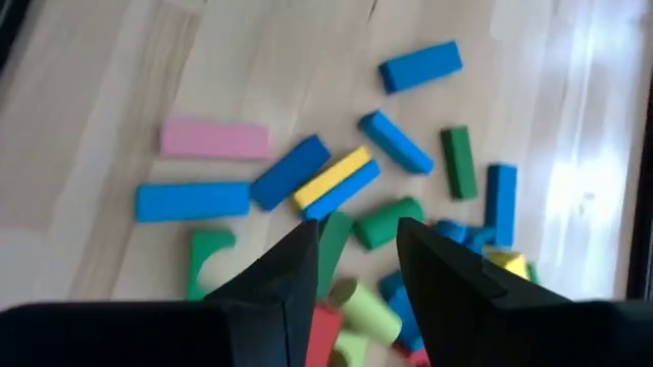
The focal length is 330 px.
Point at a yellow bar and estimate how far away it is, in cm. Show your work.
Position in the image: (320, 185)
Opposite edges: (296, 202), (368, 150)
Apparent span = sqrt((368 - 296)^2 + (202 - 150)^2) = 89 px
Physical span ≈ 7.5 cm
Distance = focal length * physical span / apparent span = 330 * 7.5 / 89 = 27.8 cm
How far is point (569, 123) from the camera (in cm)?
43.0
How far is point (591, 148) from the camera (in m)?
0.446
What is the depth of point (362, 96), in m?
0.306
